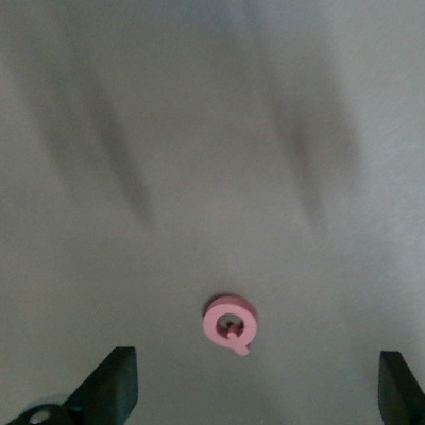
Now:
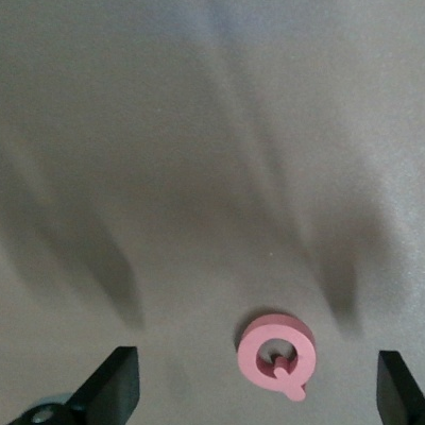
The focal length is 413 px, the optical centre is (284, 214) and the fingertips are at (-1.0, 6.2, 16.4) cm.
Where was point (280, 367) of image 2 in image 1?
[232, 332]
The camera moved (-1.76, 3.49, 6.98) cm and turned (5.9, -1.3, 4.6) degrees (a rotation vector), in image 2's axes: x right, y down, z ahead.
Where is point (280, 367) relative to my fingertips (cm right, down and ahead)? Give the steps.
In image 1: (232, 332)
Lens distortion: small
Without the rotation = (232, 332) rotated by (-5.9, 1.3, -4.6) degrees = (251, 383)
Parallax in x = 251 - 280 = -29 px
Pixels from centre = 251 - 284 = -33 px
Depth = (focal length * move right - pixels from centre * move ahead) / parallax = (413 * (-1.76) - (-33) * 6.98) / (-29) = (-726.88 - (-230.34)) / (-29) = -496.54 / (-29) = 17.1 cm
Right of the camera = (x - centre x) * depth / focal length = (280 - 284) * 17.1 / 413 = -0.2 cm
Down from the camera = (y - centre y) * depth / focal length = (367 - 214) * 17.1 / 413 = 6.3 cm
From the fingertips = (right, down, depth) - fingertips = (-0.2, 6.3, 17.1) - (-1.0, 6.2, 16.4) = (0.8, 0.1, 0.7) cm
Between the fingers? maybe
